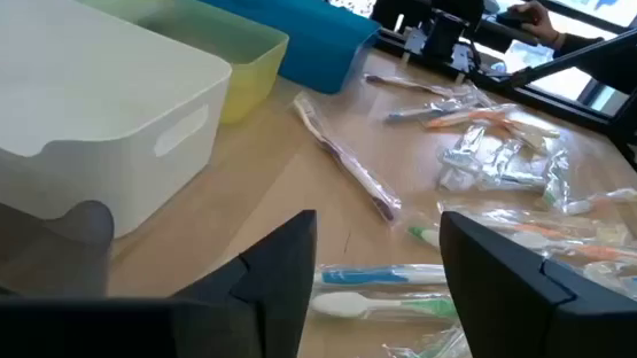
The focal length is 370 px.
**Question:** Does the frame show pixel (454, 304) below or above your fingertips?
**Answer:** below

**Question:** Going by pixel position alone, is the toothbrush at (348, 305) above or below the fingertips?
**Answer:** below

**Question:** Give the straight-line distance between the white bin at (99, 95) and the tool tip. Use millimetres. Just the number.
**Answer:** 322

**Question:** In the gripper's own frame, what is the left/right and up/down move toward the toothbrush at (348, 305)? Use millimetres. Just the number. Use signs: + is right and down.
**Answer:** [-7, 101]

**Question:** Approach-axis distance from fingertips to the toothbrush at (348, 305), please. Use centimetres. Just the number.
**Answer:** 8.2

